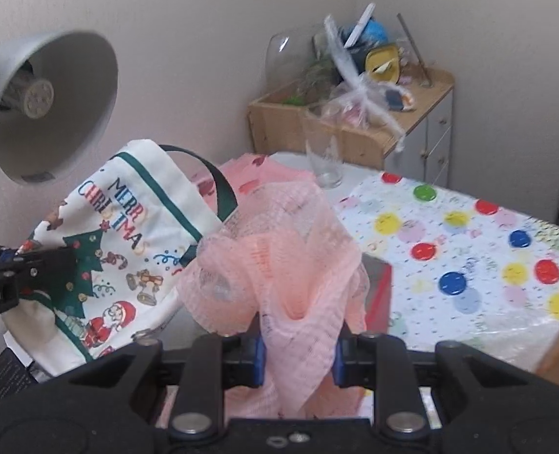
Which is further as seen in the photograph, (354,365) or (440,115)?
(440,115)

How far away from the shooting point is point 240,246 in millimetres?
140

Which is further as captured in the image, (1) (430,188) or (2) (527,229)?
(1) (430,188)

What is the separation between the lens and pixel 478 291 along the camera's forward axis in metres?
0.428

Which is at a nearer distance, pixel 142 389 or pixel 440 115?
pixel 142 389

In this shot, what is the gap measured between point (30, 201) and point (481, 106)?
1.265 m

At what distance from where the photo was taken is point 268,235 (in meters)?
0.137

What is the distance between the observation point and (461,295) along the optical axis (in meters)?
0.430

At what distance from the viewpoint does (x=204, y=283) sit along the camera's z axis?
0.147 m

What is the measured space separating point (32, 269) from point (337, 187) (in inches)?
21.83

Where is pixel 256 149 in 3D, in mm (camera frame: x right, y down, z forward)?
(-58, -195, 908)

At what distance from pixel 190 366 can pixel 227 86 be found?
2.669ft

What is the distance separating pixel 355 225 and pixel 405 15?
87.9cm

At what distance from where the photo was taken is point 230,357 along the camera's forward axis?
9.3cm

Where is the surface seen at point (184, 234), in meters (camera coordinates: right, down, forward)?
(-0.073, 0.005, 0.275)

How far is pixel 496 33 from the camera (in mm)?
859

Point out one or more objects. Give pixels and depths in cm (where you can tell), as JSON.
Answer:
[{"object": "drinking glass", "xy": [326, 153]}, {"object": "polka-dot tablecloth", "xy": [479, 252], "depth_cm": 48.2}, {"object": "pink mesh bath pouf", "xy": [279, 262]}]

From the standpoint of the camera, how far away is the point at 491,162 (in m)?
1.117
